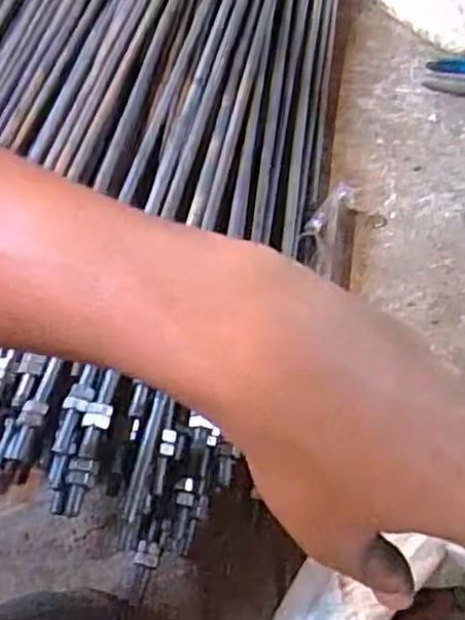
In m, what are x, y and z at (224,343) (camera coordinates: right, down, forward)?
(-0.002, 0.009, 0.176)

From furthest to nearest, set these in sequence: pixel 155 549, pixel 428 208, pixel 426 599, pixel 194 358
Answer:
pixel 428 208 → pixel 155 549 → pixel 426 599 → pixel 194 358

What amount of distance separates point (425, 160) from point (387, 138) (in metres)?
0.055

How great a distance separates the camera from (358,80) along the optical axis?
851mm

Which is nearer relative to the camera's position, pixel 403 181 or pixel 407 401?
pixel 407 401

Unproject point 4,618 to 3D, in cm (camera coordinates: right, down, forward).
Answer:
(-18.3, 24.8, 55.0)

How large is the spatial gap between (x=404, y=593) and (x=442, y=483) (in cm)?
6.9

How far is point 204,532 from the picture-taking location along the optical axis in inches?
22.72

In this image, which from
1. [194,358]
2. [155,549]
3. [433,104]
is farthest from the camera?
[433,104]

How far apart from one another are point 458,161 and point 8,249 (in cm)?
69.1

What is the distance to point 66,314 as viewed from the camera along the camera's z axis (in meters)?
0.186

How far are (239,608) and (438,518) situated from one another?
1.286ft

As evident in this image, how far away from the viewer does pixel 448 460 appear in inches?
8.07

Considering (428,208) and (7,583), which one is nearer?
(7,583)

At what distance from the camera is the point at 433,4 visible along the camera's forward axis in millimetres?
852

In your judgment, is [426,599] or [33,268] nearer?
[33,268]

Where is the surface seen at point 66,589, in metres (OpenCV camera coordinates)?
(-0.136, 0.230, 0.560)

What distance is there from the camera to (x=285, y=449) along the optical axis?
183 millimetres

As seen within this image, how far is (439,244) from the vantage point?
72.9cm

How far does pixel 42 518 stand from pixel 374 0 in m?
0.769

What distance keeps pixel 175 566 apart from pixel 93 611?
0.074 metres

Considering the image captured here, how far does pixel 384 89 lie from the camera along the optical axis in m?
0.847

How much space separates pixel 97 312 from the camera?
18.2 centimetres
